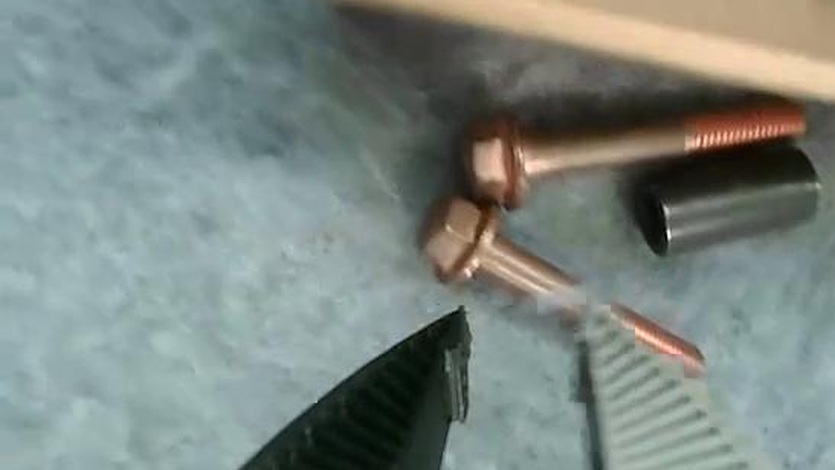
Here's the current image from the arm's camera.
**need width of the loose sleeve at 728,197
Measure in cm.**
2.0 cm.

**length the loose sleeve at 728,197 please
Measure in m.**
0.041 m.

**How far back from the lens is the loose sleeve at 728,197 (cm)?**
15.0 cm.

